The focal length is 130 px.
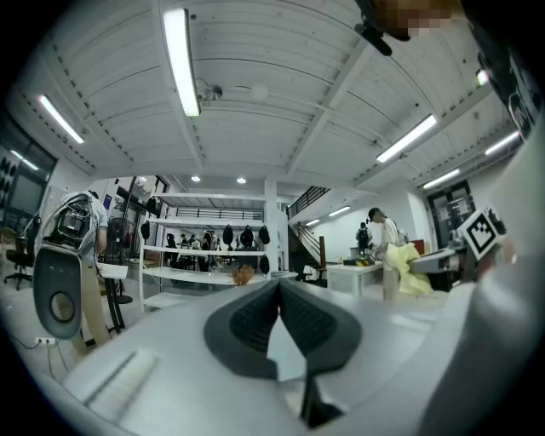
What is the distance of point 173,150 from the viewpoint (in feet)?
6.498

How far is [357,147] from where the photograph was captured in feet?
6.870

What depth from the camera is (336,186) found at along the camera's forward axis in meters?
3.225

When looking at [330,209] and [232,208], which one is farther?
[330,209]

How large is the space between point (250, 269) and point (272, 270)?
1.153 meters

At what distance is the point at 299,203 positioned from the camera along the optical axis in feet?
22.565

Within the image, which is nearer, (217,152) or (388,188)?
(217,152)

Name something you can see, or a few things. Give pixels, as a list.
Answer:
- yellow cloth (407, 267)

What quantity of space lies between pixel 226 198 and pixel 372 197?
4.537 metres

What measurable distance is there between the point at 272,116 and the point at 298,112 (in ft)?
1.280

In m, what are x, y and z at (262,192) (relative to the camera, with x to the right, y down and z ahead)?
(-0.514, -0.991, 4.995)

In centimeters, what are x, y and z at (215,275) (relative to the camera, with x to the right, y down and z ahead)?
(-96.9, 93.6, 183.3)

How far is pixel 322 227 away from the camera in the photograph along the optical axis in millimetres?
6144

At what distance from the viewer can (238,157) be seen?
2508 millimetres

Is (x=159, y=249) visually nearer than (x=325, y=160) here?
Yes

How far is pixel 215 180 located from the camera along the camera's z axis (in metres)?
4.670

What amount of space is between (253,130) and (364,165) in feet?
8.687

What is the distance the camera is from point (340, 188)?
3311 millimetres
